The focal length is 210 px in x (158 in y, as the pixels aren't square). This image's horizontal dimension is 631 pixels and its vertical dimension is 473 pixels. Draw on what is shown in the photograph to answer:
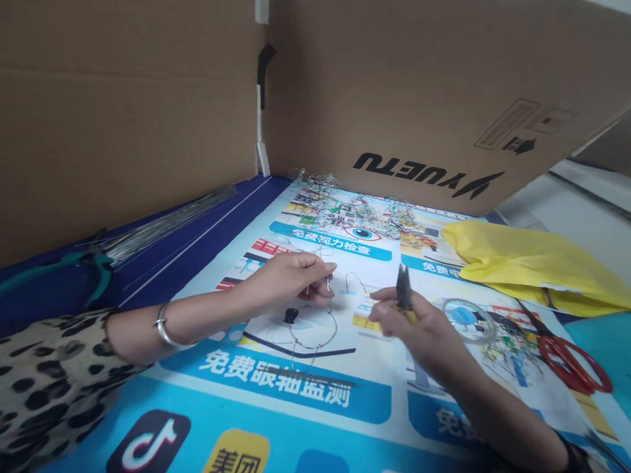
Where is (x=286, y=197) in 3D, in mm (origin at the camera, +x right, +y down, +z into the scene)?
(-69, -126, 498)

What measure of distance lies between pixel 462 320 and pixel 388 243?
206 mm

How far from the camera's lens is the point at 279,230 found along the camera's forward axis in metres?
0.41

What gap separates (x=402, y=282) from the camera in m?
0.22

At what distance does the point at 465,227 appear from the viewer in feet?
1.53

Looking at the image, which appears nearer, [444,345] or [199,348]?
[444,345]

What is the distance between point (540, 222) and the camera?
0.61 metres

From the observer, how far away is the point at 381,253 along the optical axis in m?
0.40

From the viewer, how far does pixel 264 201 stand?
47.6 centimetres

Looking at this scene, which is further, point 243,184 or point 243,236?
point 243,184

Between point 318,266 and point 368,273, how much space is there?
14.9 centimetres

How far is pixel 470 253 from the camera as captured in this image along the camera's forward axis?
40.9cm

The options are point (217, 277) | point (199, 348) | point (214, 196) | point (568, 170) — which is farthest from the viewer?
point (568, 170)

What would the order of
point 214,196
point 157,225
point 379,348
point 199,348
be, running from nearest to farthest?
point 199,348, point 379,348, point 157,225, point 214,196

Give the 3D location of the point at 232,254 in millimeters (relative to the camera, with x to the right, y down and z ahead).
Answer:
(-132, 39, 338)

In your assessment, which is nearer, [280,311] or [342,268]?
[280,311]

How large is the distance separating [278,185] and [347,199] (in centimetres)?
18.6

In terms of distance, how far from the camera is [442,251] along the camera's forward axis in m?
0.45

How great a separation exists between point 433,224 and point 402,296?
0.40 m

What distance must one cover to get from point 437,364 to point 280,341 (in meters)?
0.16

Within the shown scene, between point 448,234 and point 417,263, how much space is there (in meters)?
0.15

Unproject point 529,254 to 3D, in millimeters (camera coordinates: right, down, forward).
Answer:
(401, 45, 375)

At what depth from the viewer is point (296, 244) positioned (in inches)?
14.98
